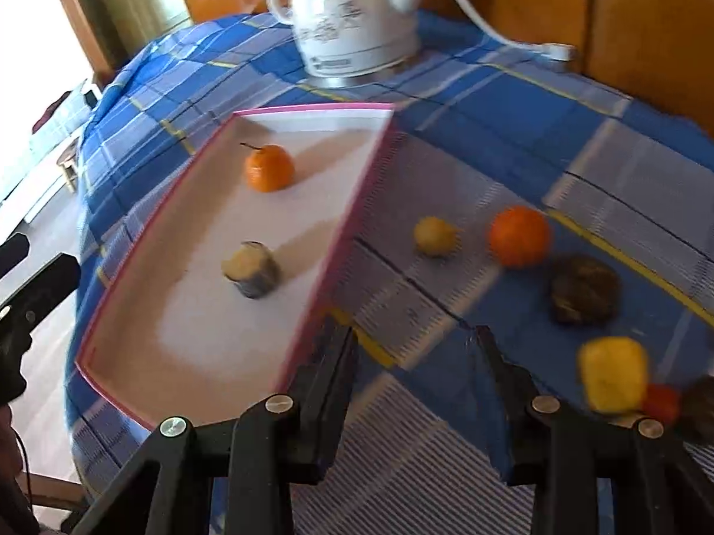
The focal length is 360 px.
[request] Suppose the planner mirrors the frame horizontally. Which side, right or left, holds the pink-rimmed tray @ (175,341)?
[reply] Right.
[request] Which edge should a side-to-side scan start from, right or left, if the small tan round fruit @ (437,237) is meant to come ahead of the yellow fruit @ (614,365)?
[reply] Left.
[request] Suppose the dark brown fruit @ (584,285) is dragged straight away from the small tan round fruit @ (437,237). Which way does it move in the camera's view, right or left?
[reply] Right.
[request] In photo terms, if a rope tied to the dark brown fruit @ (584,285) is pulled rightwards, does the dark brown fruit @ (584,285) move toward the centre or away from the centre?
[reply] Away from the centre.
